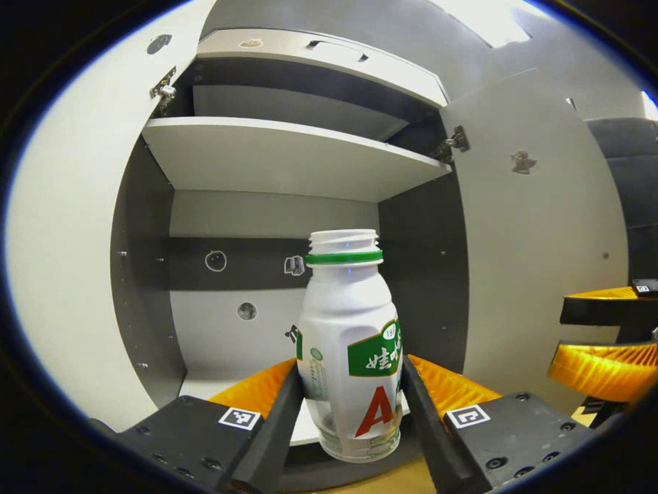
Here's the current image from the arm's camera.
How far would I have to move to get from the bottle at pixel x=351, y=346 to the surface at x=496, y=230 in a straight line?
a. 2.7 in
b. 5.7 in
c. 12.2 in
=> c
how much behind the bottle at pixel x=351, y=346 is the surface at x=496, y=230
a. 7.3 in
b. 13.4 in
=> a
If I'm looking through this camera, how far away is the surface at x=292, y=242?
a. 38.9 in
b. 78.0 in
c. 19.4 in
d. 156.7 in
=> c
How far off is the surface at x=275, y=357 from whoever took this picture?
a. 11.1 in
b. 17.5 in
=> b
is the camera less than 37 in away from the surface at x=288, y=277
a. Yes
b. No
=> a
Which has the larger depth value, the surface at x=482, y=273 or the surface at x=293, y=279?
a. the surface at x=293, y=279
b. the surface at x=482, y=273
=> a
